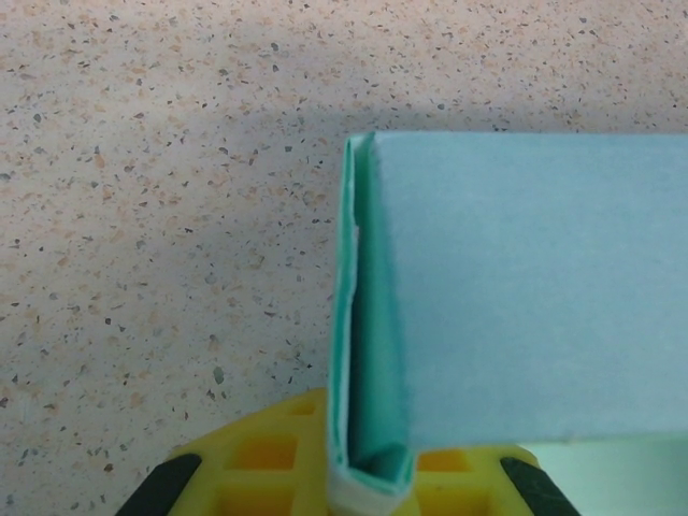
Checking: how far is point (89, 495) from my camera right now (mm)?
It's roughly 125mm from the lens.
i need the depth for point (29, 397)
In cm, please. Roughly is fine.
13cm, roughly.
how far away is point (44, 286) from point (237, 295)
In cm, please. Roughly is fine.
My estimate is 6cm.
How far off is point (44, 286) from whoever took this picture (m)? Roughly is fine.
Approximately 0.14m.
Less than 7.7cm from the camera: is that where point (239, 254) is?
No
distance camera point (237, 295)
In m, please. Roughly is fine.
I'd say 0.15m.
